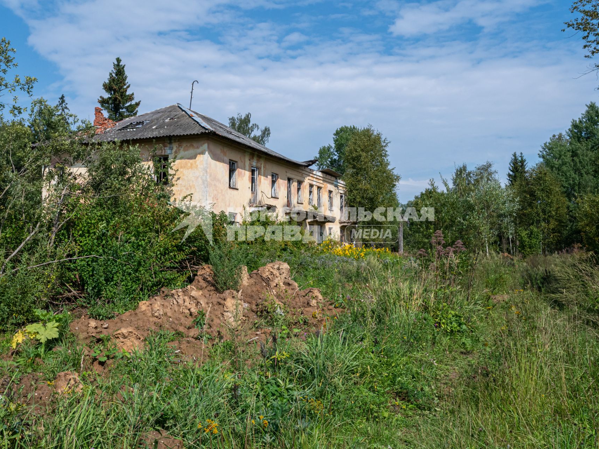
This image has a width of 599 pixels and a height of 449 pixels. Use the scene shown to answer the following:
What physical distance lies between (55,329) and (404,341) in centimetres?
452

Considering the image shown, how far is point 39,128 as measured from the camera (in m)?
9.32

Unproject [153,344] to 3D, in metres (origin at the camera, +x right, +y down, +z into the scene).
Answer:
(-1.75, 1.44, 5.40)

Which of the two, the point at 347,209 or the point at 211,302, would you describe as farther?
the point at 347,209

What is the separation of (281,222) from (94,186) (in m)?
5.25

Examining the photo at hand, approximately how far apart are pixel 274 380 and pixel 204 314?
2.43 meters

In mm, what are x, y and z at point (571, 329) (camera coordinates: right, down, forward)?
(3622, 1393, 5975)

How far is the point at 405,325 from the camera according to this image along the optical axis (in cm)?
623

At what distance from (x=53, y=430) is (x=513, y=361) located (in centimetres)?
431

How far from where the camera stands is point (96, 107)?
24081mm

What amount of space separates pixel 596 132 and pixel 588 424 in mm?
50858

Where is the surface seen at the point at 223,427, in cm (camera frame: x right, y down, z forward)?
(-61, 163, 361)

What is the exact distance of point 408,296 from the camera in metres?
7.02

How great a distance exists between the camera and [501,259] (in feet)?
48.3

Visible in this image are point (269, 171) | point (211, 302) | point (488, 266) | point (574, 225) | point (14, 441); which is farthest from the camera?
point (574, 225)

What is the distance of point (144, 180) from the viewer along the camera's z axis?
10751 millimetres

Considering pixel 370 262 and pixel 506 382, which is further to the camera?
pixel 370 262

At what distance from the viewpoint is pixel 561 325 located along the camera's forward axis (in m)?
5.81

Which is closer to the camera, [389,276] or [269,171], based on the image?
[389,276]

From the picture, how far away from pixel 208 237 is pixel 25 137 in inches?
163

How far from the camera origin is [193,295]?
6762 mm

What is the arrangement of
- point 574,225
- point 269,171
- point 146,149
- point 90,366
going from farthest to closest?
1. point 574,225
2. point 269,171
3. point 146,149
4. point 90,366

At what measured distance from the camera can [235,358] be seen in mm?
5043
